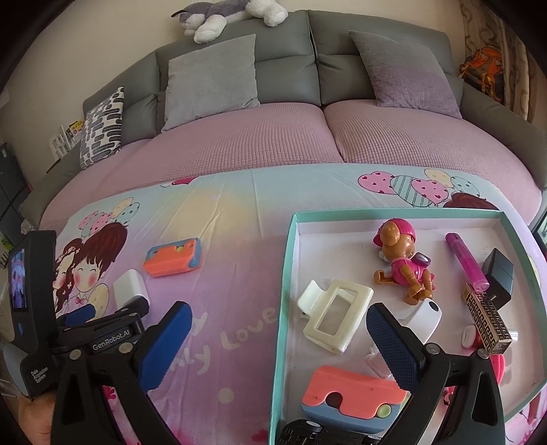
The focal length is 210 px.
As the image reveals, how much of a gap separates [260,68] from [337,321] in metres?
0.91

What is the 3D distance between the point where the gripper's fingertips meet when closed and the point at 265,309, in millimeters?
55

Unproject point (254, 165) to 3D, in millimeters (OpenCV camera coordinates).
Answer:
(-44, -144, 378)

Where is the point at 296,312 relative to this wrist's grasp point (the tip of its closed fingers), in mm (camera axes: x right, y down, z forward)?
(15, 23, 40)

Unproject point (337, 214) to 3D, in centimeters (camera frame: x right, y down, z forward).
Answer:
(5.9, -2.7, 19.9)

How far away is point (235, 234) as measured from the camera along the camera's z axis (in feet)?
0.79

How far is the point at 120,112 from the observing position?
700mm

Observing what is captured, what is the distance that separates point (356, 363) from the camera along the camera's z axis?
133 mm

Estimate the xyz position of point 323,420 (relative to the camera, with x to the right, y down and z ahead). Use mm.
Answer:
(30, 117, 99)

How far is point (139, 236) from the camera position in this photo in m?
0.27

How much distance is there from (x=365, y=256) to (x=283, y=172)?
18.9 centimetres

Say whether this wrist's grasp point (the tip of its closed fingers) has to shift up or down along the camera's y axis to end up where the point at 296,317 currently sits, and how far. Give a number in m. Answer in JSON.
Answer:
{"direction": "down", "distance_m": 0.026}

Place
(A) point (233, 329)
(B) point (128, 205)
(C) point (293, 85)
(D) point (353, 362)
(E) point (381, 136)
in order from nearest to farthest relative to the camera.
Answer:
(D) point (353, 362)
(A) point (233, 329)
(B) point (128, 205)
(E) point (381, 136)
(C) point (293, 85)

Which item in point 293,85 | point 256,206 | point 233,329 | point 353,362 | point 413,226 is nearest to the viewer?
point 353,362

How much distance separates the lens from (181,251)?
21.4cm

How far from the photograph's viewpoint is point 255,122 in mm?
515

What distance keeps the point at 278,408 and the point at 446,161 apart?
50.0 cm

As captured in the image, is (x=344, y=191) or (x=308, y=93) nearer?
(x=344, y=191)

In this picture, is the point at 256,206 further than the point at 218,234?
Yes

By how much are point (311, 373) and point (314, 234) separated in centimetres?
13.4

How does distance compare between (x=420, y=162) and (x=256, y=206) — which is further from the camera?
(x=420, y=162)

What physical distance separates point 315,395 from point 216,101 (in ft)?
2.69

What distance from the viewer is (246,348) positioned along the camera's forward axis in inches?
6.22

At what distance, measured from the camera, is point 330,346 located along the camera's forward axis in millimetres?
123

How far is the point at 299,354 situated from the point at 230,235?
0.15 m

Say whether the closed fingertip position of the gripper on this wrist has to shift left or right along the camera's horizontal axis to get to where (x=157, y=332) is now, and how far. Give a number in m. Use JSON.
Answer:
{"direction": "left", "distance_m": 0.055}

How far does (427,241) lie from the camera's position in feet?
0.60
